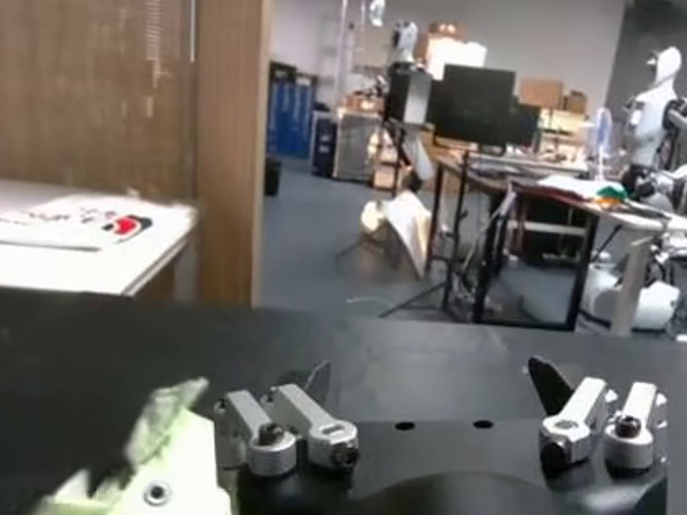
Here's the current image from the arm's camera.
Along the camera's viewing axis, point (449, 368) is 1.9 ft out.
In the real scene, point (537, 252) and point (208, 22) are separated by 10.9 ft, point to point.
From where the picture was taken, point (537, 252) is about 13.1 ft away.
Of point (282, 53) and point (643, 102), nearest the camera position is point (643, 102).
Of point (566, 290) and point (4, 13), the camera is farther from point (566, 290).
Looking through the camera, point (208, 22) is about 4.1 ft away.
